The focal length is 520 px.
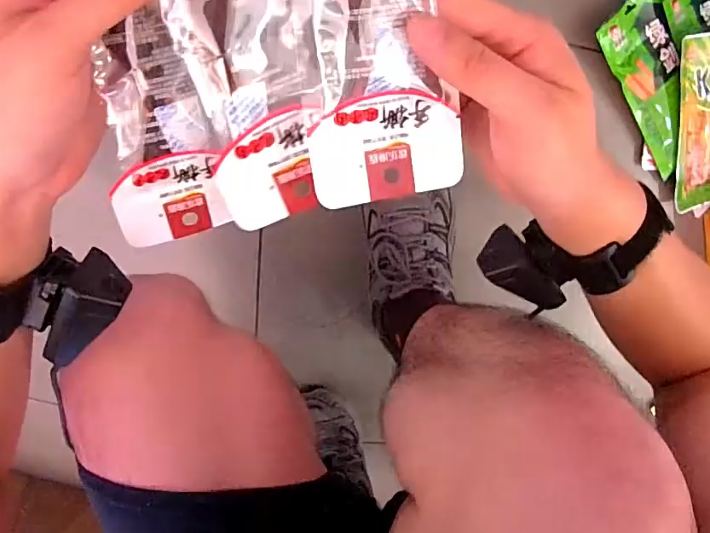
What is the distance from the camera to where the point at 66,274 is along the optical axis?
0.227 m

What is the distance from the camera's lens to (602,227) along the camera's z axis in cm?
25.6

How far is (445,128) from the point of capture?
0.744 ft

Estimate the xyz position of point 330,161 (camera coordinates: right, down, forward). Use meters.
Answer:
(-0.011, -0.045, 0.222)

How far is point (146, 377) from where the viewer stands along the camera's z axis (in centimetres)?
30.7

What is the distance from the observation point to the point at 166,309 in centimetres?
33.7

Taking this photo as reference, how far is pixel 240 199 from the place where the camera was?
9.25 inches

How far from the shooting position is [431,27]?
0.190m

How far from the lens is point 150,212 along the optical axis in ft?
0.786

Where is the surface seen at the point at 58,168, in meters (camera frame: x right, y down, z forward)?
(-0.124, -0.038, 0.191)

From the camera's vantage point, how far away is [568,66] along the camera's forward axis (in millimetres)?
200
